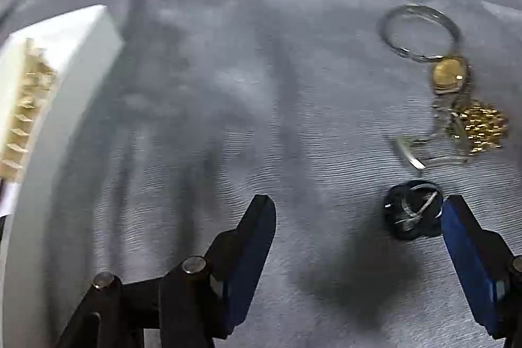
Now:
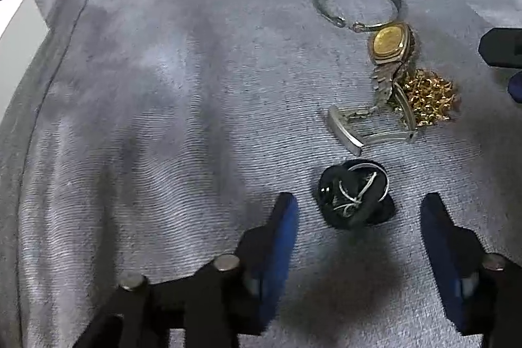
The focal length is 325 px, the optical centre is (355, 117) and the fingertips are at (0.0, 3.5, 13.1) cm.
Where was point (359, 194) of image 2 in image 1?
[419, 211]
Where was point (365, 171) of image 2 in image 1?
[424, 191]
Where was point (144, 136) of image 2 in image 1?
[225, 150]
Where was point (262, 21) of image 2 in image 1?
[330, 49]
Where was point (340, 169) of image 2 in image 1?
[403, 188]
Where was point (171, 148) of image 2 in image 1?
[251, 162]
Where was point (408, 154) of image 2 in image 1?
[463, 177]
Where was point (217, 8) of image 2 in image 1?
[287, 34]
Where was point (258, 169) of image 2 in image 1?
[330, 185]
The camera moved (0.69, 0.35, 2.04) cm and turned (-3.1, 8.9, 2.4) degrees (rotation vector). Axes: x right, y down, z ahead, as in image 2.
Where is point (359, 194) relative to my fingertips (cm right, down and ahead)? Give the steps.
In image 1: (419, 211)
Lens distortion: too large to triangulate
Estimated depth ≈ 12.7 cm
Right of the camera = (x - centre x) · depth / focal length = (359 - 355) · 12.7 / 325 = 0.2 cm
Down from the camera = (y - centre y) · depth / focal length = (194 - 117) · 12.7 / 325 = 3.0 cm
Offset = (right, down, depth) - fingertips = (0.2, 3.0, 12.7) - (0.0, 3.5, 13.1) = (0.2, -0.5, -0.4) cm
Would closing now pinch that exact spot? yes
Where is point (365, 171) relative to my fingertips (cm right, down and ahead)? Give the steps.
In image 1: (424, 191)
Lens distortion: too large to triangulate
Estimated depth ≈ 13.3 cm
Right of the camera = (x - centre x) · depth / focal length = (365 - 355) · 13.3 / 325 = 0.4 cm
Down from the camera = (y - centre y) · depth / focal length = (171 - 117) · 13.3 / 325 = 2.2 cm
Offset = (right, down, depth) - fingertips = (0.4, 2.2, 13.3) - (0.0, 3.5, 13.1) = (0.4, -1.3, 0.2) cm
Would closing now pinch that exact spot? maybe
